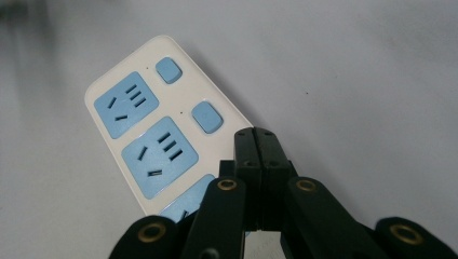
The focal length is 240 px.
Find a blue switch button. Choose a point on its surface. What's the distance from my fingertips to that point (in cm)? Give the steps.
Where the fingertips would meet: at (247, 143), depth ~ 11.2 cm
Blue switch button: at (207, 117), depth ~ 12.6 cm
Forward = object depth - fingertip depth = 12.6 - 11.2 = 1.4 cm
Right of the fingertips ~ -2.0 cm
Down from the fingertips ~ -1.3 cm
Straight-line distance = sqrt(forward**2 + right**2 + down**2) = sqrt(1.4**2 + (-2.0)**2 + (-1.3)**2) = 2.8 cm
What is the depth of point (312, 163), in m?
0.14
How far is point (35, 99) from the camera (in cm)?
20.1
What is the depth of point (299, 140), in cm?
14.2
